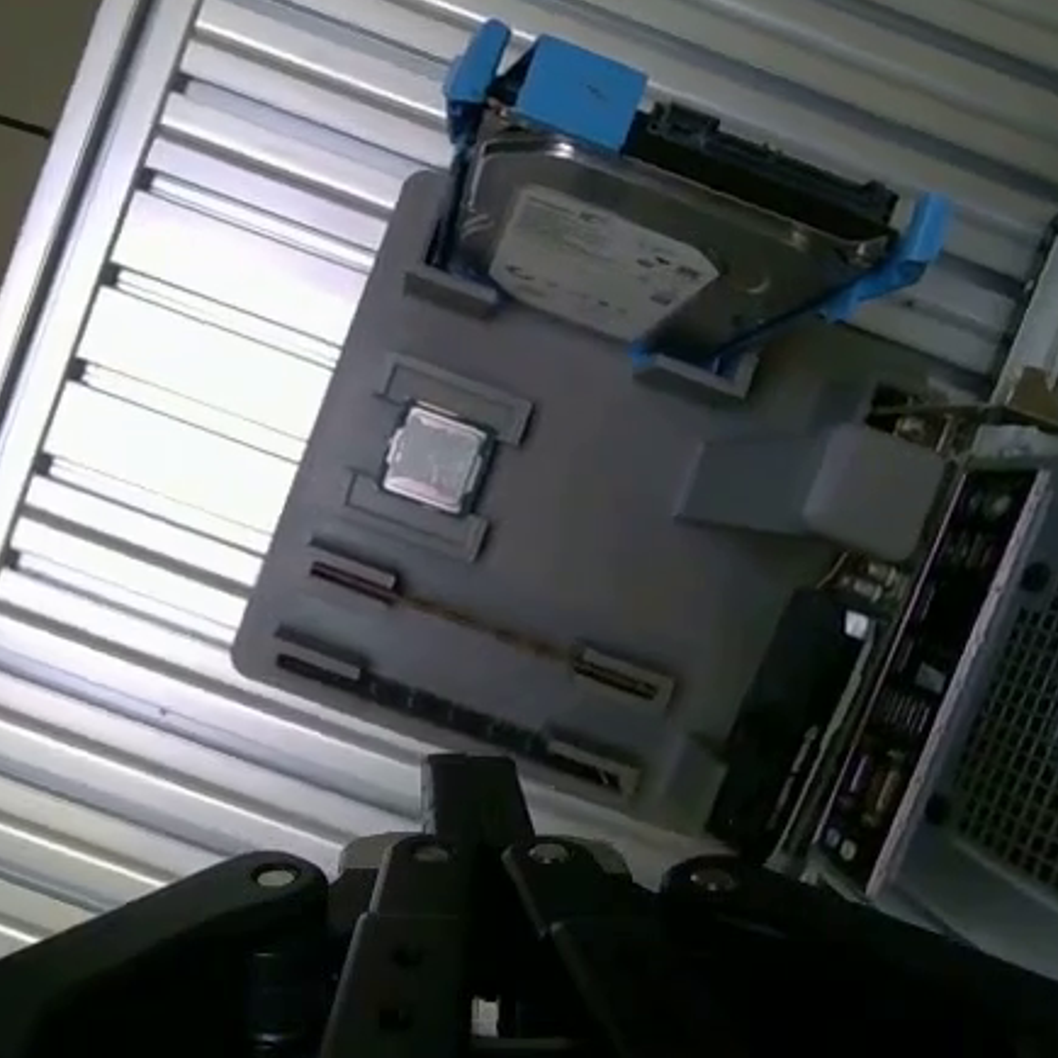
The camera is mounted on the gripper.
required jaw opening for the small square chip	3.6 cm
estimated depth of the small square chip	35.6 cm
